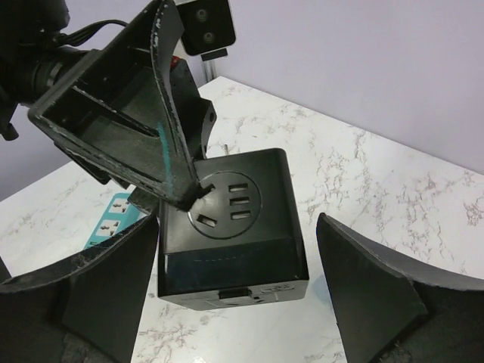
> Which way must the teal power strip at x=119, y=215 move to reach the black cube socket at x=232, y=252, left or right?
Right
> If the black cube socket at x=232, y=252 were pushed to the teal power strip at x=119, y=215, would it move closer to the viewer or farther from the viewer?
Farther
